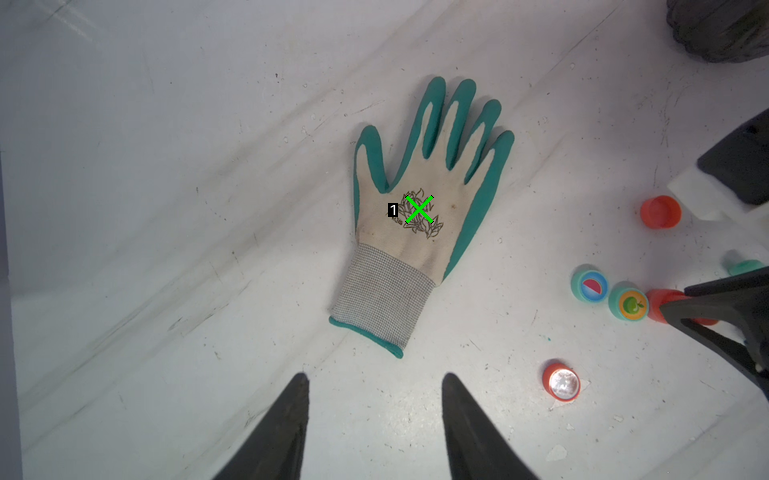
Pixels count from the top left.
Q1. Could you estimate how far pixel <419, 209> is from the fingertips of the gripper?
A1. 0.162 m

